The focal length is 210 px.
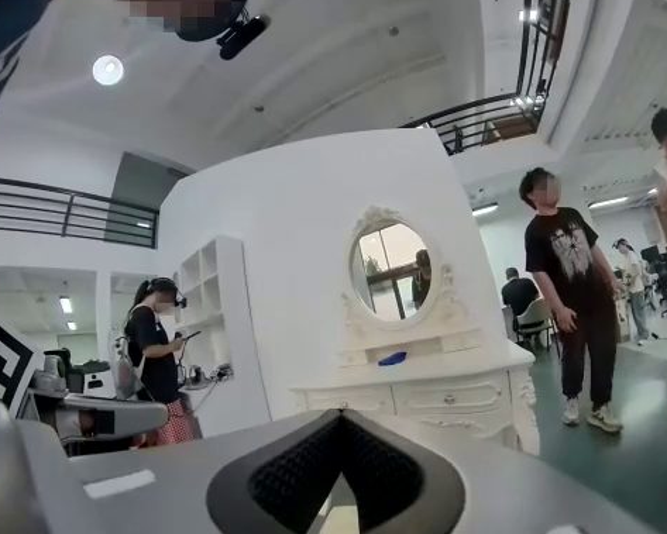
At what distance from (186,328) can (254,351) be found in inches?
29.37

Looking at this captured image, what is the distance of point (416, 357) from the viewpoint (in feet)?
2.812

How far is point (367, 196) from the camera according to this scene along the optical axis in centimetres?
122.7

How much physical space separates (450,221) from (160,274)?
10.746 ft

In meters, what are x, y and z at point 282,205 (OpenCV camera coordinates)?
(-0.371, -0.459, 1.544)

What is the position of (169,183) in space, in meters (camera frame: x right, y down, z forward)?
(-3.125, -1.685, 3.502)

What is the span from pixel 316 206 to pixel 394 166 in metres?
0.538

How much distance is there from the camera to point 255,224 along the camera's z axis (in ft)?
5.406

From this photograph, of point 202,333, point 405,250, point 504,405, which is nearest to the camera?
point 504,405

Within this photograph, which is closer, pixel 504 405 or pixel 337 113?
pixel 504 405

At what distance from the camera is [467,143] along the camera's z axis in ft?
7.825

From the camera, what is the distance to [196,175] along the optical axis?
2.370 meters

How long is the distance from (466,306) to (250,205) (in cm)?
170.9

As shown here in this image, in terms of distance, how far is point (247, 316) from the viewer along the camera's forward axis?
1526 mm

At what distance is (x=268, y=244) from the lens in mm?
1548

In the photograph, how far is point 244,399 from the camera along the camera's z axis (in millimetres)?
1258

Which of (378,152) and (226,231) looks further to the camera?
(226,231)

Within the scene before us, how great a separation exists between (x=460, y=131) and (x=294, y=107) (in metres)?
2.855

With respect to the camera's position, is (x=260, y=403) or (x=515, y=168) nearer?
(x=260, y=403)

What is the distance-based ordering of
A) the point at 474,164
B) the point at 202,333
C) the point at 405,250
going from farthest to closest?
the point at 474,164, the point at 202,333, the point at 405,250

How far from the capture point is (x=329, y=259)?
4.208 feet

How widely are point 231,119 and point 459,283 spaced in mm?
4630

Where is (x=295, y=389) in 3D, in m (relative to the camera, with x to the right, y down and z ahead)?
(-0.170, 0.525, 0.817)
